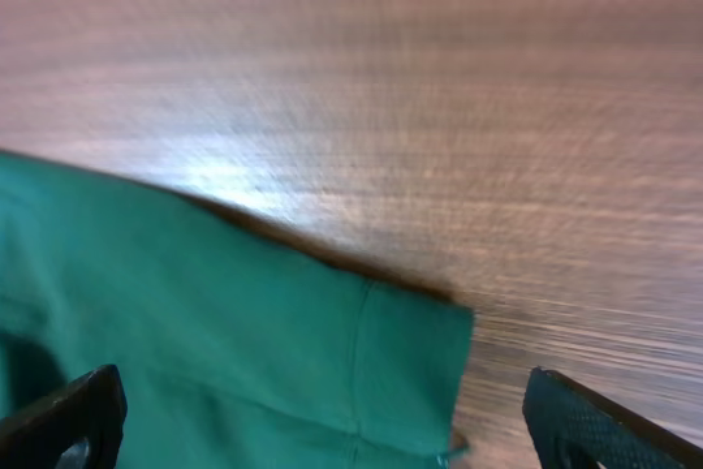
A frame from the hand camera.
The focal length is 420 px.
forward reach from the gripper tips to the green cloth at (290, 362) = 3.1 inches.
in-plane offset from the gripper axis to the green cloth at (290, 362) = 0.8 inches left, 2.4 inches down.
